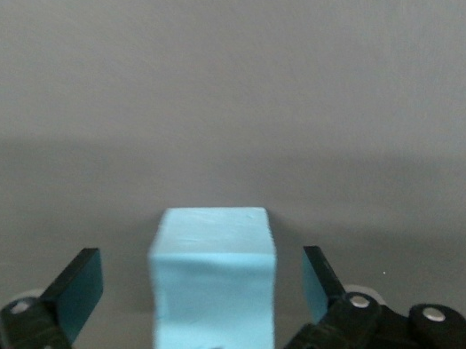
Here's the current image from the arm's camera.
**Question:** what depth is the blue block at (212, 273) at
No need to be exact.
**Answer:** 0.18 m

